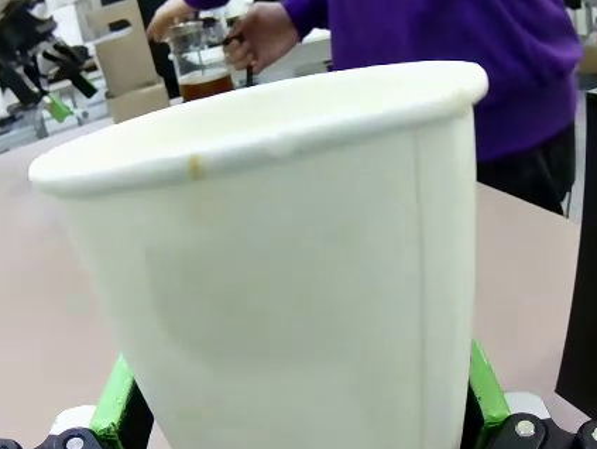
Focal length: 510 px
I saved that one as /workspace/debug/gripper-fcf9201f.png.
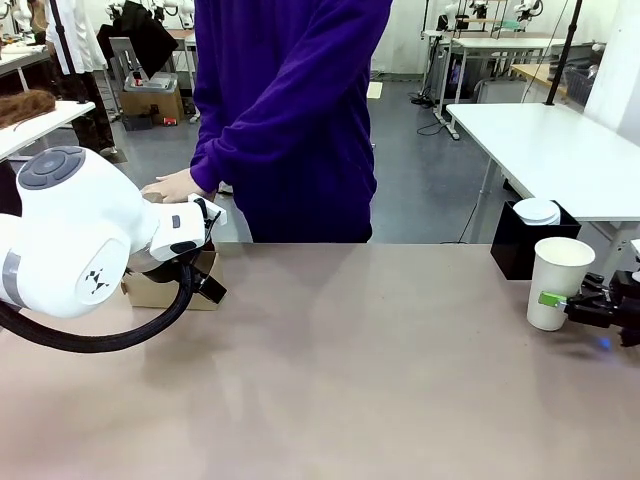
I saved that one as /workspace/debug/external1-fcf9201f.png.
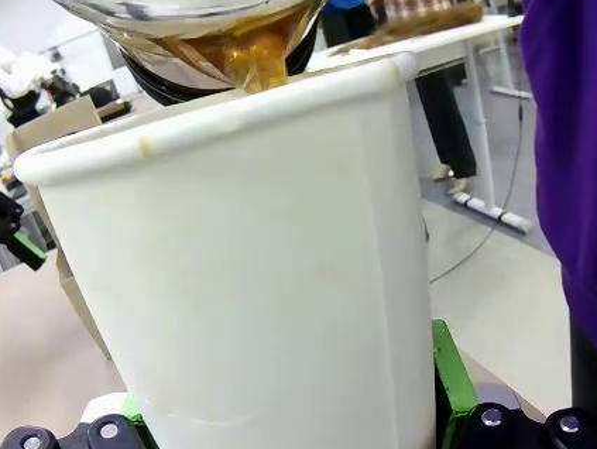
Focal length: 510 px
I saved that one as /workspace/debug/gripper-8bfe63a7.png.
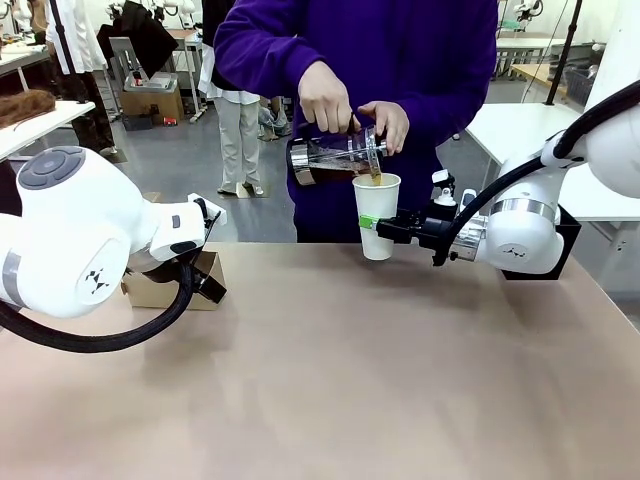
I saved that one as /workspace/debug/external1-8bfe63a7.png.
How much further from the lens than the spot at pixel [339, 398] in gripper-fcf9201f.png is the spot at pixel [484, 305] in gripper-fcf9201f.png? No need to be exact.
0.21 m farther.
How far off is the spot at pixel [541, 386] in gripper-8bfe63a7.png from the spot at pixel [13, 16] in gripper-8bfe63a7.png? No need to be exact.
approx 6.25 m
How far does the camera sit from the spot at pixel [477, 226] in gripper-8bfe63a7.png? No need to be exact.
That's 2.22 m.
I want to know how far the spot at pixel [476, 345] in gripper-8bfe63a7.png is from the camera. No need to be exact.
It's about 1.57 m away.
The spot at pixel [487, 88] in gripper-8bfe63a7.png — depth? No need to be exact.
4.03 m or so.
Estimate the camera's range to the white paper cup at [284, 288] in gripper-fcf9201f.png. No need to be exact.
0.07 m, roughly.
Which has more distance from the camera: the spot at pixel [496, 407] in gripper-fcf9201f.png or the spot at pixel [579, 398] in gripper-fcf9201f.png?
The spot at pixel [579, 398] in gripper-fcf9201f.png lies farther out.
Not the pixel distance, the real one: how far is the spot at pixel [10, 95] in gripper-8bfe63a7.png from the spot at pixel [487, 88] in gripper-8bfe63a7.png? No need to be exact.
Best guess: 3.59 m.
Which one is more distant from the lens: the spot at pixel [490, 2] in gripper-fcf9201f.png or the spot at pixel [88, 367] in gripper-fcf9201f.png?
The spot at pixel [490, 2] in gripper-fcf9201f.png is further.
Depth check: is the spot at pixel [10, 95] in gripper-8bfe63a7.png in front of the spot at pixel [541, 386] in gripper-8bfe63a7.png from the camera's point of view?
no
